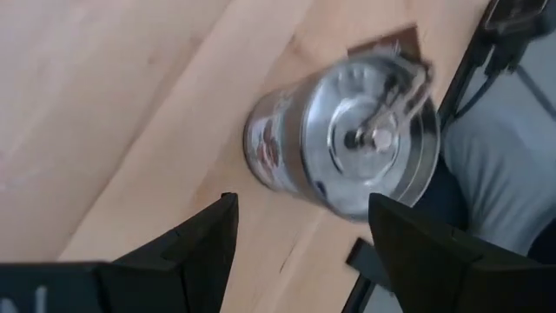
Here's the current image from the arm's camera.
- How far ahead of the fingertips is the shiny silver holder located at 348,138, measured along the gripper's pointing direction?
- around 2.0 cm
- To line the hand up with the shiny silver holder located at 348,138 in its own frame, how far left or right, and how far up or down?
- right: 1.9 cm, up: 2.2 cm
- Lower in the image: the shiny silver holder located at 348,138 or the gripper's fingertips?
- the gripper's fingertips
